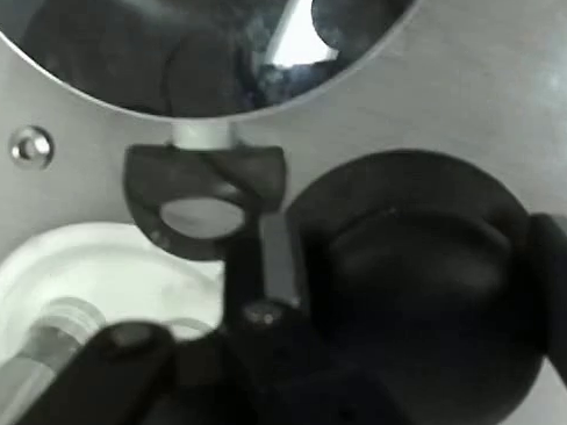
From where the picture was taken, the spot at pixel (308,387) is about 103 mm away.
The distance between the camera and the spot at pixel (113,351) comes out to 114 mm.
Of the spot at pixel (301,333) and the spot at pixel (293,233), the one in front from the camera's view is the spot at pixel (301,333).
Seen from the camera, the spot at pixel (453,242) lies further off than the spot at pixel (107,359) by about 41 mm.
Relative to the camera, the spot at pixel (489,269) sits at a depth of 153 mm.
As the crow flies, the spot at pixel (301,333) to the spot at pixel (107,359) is 28 mm.
